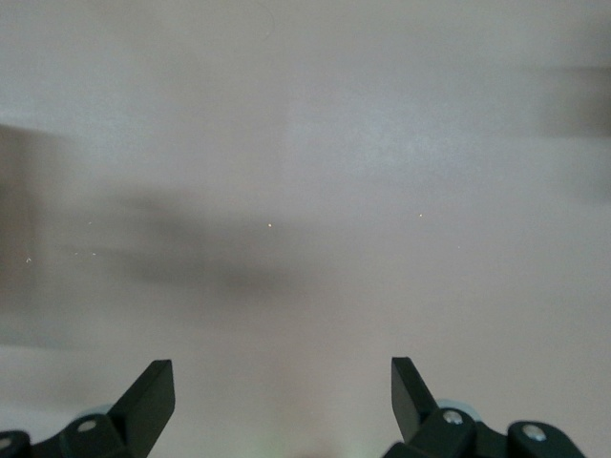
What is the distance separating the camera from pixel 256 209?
61.6 centimetres

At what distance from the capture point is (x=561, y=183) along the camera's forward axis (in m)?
0.58

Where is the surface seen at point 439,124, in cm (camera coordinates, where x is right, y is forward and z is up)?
(20.6, 57.5, 16.6)

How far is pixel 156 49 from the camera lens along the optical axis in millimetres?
587

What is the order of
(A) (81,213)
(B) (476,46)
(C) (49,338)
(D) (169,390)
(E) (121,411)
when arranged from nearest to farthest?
(E) (121,411)
(D) (169,390)
(B) (476,46)
(A) (81,213)
(C) (49,338)

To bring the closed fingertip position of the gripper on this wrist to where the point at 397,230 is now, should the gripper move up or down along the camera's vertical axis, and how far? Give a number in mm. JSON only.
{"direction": "up", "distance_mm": 60}

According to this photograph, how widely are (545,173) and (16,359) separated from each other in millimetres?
989

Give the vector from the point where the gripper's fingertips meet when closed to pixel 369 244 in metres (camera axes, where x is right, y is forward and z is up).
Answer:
(0.113, 0.448, 0.036)

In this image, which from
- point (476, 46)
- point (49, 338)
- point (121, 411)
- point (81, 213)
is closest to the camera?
point (121, 411)

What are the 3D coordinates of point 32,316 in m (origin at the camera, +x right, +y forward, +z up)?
(-0.508, 0.675, -0.159)

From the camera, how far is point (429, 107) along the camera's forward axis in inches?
22.56

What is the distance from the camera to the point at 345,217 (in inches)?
23.93

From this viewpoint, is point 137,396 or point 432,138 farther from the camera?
point 432,138

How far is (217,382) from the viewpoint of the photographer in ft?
2.20

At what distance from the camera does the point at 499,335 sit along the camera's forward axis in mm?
620

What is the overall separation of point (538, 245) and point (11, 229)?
90.3 centimetres

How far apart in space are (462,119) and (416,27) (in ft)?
0.51

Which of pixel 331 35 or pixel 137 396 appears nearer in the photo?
pixel 137 396

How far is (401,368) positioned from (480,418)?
60.5 centimetres

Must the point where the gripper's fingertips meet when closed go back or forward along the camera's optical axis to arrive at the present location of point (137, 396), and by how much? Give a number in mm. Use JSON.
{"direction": "back", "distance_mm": 39}

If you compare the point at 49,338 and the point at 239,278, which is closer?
the point at 239,278

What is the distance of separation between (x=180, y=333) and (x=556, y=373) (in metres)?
0.65

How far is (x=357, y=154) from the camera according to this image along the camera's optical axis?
1.941ft

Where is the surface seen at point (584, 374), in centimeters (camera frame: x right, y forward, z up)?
(46.9, 62.0, -24.4)

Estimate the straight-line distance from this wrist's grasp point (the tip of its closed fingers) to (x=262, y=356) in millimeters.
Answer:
523

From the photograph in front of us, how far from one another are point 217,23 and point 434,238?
0.49 metres

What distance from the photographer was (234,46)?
0.58m
